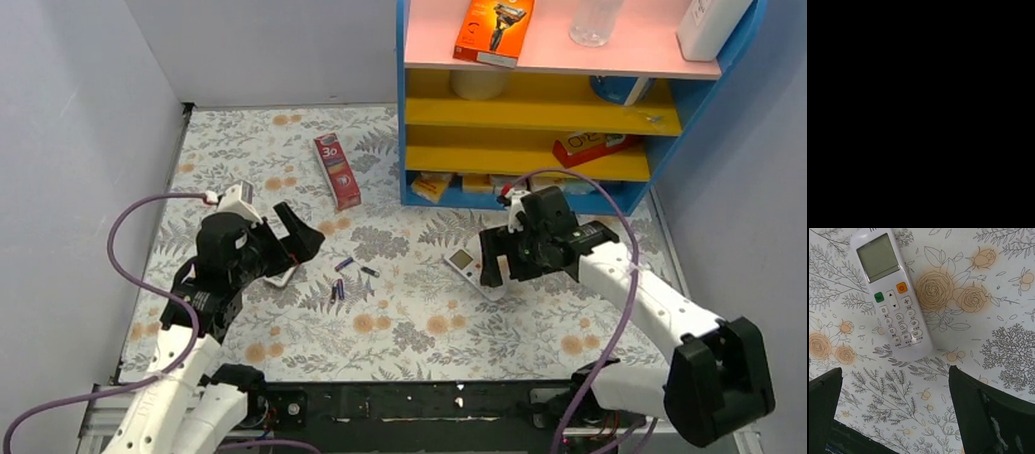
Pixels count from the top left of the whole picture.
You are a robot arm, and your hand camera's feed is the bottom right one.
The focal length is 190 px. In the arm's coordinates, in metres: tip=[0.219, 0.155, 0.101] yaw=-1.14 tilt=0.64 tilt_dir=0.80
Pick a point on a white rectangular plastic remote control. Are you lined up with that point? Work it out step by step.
White rectangular plastic remote control: at (891, 292)
Where the gripper would land if lowered straight down: (911, 349)
Offset right in the image: about -0.022 m
Offset up in the image: about 0.060 m
Image right, in the arm's axes = (cos(yaw), sin(yaw)) = (cos(-1.14), sin(-1.14)) = (0.418, -0.909)
Image up, in the arm's axes = (-sin(yaw), cos(yaw)) = (0.909, 0.418)
Move = offset right * image right + offset up * image up = -0.022 * (0.418, -0.909) + 0.060 * (0.909, 0.418) = (0.045, 0.045) m
Target = tip + move = (0.219, 0.155) + (0.045, 0.045) = (0.264, 0.200) m
Distance to move = sqrt(0.045^2 + 0.045^2) = 0.064 m
Lined up (within 0.02 m)? 0.064 >= 0.02, so no
